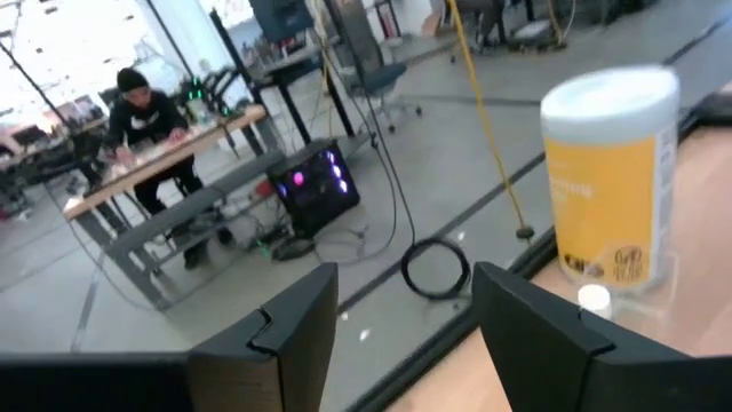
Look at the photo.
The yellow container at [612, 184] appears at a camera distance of 32.6 cm.
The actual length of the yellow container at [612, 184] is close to 21.9 cm.
